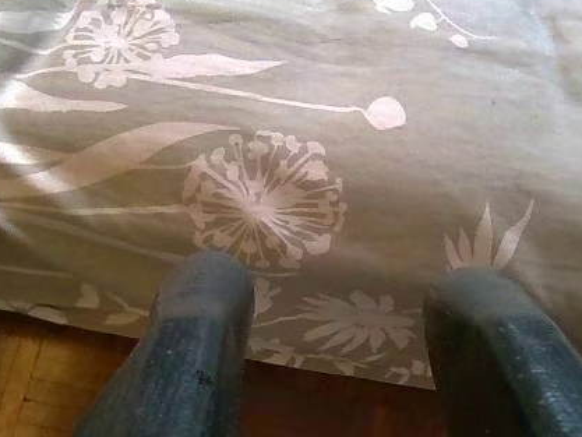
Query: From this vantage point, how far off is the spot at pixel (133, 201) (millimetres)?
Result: approximately 294 mm
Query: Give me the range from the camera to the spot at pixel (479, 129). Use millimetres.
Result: approximately 303 mm
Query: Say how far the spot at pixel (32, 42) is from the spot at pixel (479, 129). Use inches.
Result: approximately 9 in
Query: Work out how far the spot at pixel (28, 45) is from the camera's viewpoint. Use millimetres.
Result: approximately 297 mm
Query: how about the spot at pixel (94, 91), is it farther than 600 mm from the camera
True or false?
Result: false
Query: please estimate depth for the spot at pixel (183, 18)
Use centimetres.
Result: approximately 31 cm
